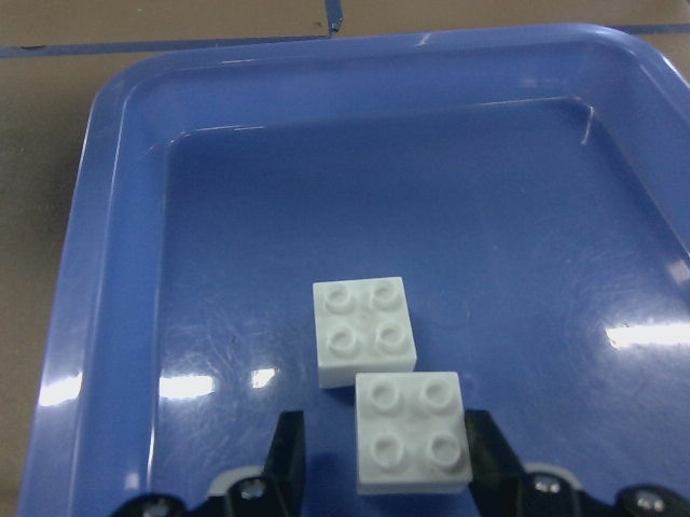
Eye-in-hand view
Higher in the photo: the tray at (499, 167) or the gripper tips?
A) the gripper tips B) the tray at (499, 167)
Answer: B) the tray at (499, 167)
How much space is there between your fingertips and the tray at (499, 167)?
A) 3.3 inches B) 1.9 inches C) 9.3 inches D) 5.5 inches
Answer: D) 5.5 inches
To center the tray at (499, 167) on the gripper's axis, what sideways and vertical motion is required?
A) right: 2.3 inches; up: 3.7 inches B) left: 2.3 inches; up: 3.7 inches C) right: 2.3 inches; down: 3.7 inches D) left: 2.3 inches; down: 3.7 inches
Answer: A) right: 2.3 inches; up: 3.7 inches
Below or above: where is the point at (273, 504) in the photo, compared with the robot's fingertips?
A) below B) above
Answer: A) below
